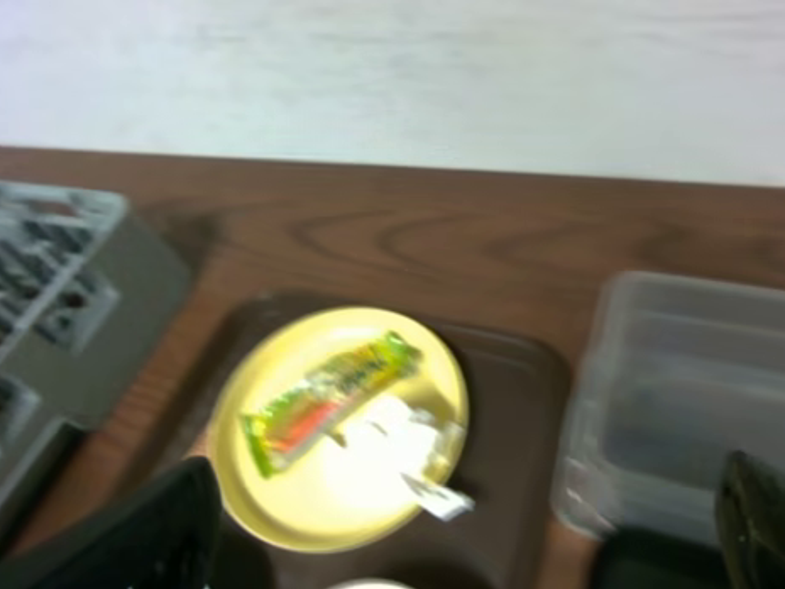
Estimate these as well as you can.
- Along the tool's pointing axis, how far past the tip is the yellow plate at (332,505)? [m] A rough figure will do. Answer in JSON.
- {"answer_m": 0.21}
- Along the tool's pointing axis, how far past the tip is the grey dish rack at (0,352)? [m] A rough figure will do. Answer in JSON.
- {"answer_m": 0.25}
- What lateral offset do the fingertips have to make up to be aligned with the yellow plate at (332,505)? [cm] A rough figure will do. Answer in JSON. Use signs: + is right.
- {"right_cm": -9}
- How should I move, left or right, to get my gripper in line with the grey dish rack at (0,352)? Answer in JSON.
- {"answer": "left"}
